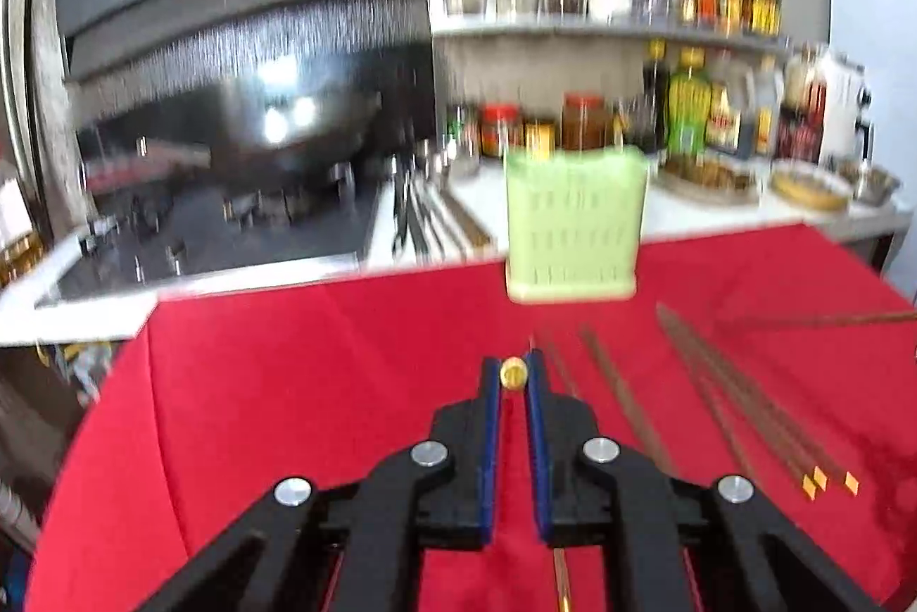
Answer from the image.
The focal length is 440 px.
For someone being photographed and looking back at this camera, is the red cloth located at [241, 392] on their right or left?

right

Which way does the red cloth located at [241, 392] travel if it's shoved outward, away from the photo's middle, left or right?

left

